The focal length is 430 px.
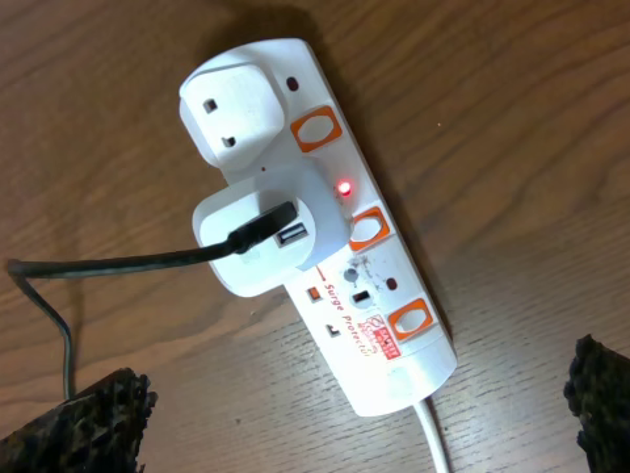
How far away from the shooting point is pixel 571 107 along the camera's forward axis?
200 millimetres

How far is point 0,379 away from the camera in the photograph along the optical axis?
0.32 m

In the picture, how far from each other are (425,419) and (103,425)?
0.716 feet

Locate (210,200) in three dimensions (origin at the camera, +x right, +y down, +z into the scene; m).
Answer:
(-0.046, -0.016, 0.192)

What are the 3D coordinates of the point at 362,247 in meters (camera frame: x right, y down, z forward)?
(0.024, 0.006, 0.214)

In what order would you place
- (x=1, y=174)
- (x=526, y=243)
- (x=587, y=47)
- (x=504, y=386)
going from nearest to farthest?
(x=587, y=47)
(x=526, y=243)
(x=504, y=386)
(x=1, y=174)

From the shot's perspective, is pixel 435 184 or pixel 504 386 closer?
pixel 435 184

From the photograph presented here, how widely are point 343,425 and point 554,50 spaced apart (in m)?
0.25

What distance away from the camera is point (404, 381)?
0.23 m

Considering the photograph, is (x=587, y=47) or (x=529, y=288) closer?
(x=587, y=47)

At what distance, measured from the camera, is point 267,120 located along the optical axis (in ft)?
0.65

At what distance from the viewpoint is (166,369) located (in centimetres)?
29.1

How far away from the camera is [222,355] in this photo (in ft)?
0.92

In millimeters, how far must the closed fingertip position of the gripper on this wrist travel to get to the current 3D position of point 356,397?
155

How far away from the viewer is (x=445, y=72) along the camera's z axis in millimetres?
207

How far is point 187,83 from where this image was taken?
20.4cm

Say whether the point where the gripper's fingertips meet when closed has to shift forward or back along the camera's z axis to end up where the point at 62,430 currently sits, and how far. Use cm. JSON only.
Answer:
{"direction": "back", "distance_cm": 2.3}

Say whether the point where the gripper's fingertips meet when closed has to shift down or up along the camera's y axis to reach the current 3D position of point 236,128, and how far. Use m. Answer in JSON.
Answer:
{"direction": "up", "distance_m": 0.086}

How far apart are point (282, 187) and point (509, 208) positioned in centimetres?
12.3

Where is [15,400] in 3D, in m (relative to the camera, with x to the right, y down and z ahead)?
(-0.220, 0.120, 0.325)

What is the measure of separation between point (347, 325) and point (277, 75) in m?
0.13

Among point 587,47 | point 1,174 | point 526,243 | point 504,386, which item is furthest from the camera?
point 1,174

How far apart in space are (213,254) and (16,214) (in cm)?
20.4

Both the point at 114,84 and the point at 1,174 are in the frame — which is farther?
the point at 1,174

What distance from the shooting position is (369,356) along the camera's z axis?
0.750 feet

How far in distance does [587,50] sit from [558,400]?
193mm

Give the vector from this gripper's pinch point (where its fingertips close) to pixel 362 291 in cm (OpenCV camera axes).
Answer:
(2.0, -0.6, 12.4)
